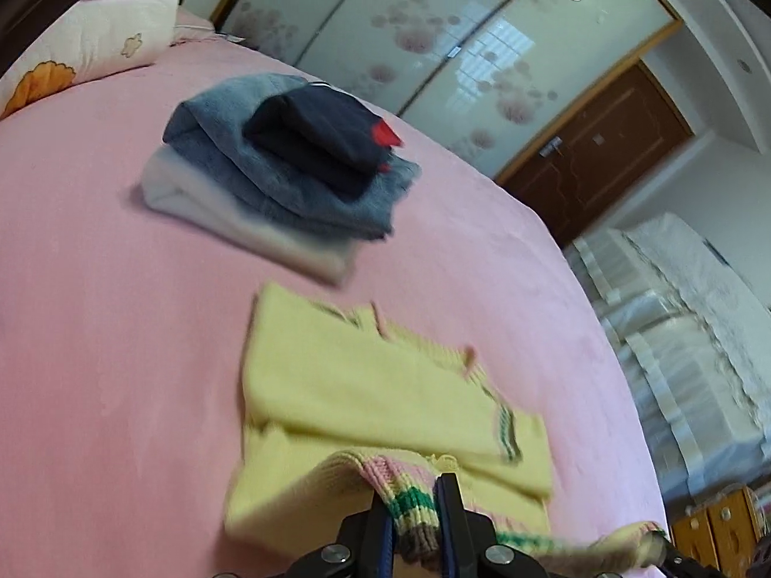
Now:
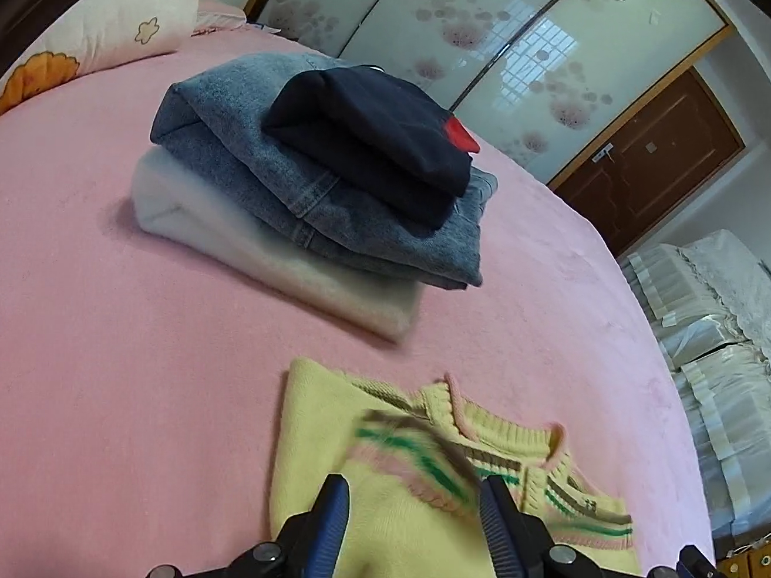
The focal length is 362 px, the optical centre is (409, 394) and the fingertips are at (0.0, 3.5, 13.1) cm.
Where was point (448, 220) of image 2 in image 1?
[369, 193]
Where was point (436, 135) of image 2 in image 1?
[362, 135]
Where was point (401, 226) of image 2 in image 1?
[336, 197]
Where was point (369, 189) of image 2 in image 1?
[314, 173]
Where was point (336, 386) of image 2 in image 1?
[292, 301]
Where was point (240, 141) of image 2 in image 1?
[228, 143]
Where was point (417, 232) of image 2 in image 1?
[346, 200]
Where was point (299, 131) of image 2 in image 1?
[268, 136]
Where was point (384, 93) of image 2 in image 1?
[328, 106]
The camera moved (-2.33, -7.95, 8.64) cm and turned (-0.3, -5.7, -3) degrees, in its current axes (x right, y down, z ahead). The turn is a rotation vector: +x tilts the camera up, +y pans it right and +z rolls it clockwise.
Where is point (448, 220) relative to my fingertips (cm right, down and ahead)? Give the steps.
In image 1: (369, 193)
Lens distortion: too large to triangulate
Estimated depth ≈ 22.8 cm
Right of the camera ≈ 2.7 cm
Down from the camera ≈ -12.0 cm
From the fingertips = (right, down, depth) − fingertips = (2.7, -12.0, 22.8) − (0.0, 3.5, 13.1) = (2.7, -15.5, 9.7) cm
Would the fingertips close on that exact spot? no
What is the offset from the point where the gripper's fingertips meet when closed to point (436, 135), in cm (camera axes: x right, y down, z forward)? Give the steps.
In image 1: (362, 135)
Lens distortion: too large to triangulate
Estimated depth ≈ 19.5 cm
Right of the camera ≈ 1.8 cm
Down from the camera ≈ -17.2 cm
From the fingertips = (right, down, depth) − fingertips = (1.8, -17.2, 19.5) − (0.0, 3.5, 13.1) = (1.8, -20.7, 6.4) cm
Would the fingertips close on that exact spot? no
